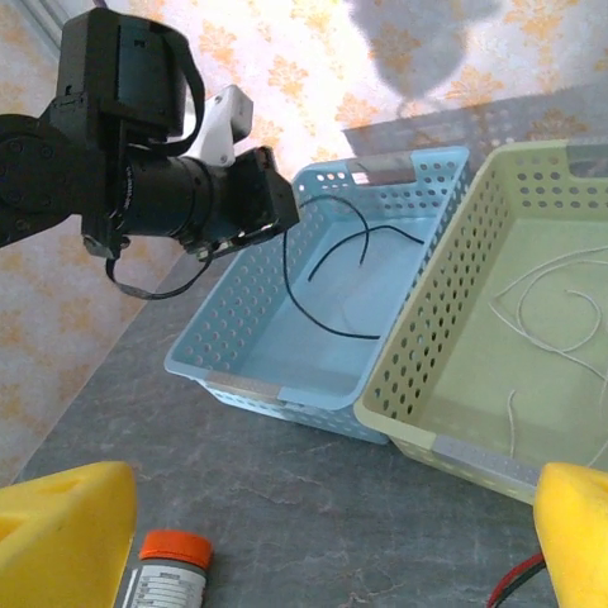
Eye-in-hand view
For the longest reach from an image edge to the small orange-capped bottle at (170, 576), should the arm enter from the left or right edge? -> right
Suppose the photo fades out column by column, beginning on the left. Is the green basket at (545, 202) gone before the middle of the picture? -> no
